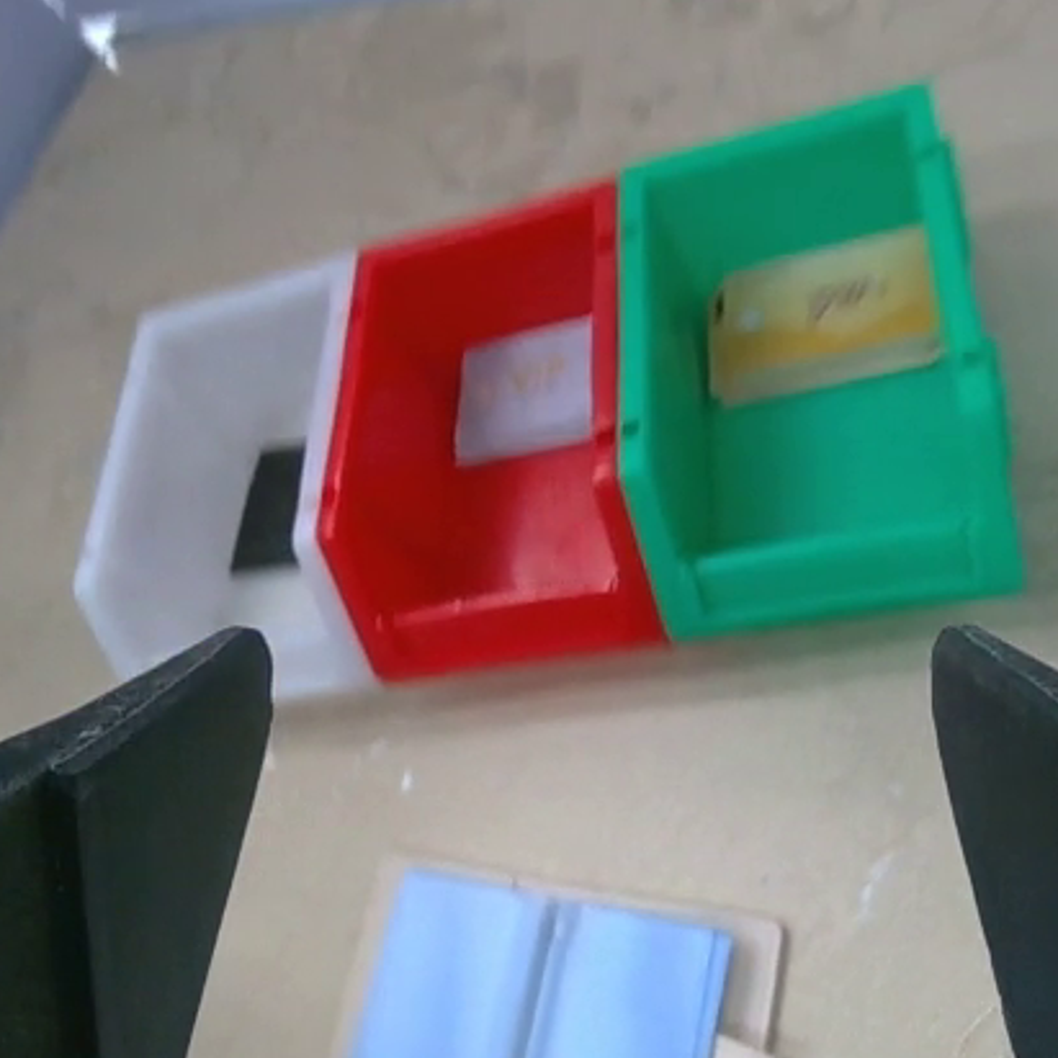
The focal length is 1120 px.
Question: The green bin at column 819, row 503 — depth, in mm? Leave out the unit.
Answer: 425

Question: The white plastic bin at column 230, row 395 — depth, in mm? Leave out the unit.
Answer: 533

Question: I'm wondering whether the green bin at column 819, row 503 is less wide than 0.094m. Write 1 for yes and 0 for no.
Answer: 0

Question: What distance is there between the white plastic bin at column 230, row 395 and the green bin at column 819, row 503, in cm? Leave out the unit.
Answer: 28.8

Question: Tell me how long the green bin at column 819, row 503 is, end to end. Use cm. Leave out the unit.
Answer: 18.2

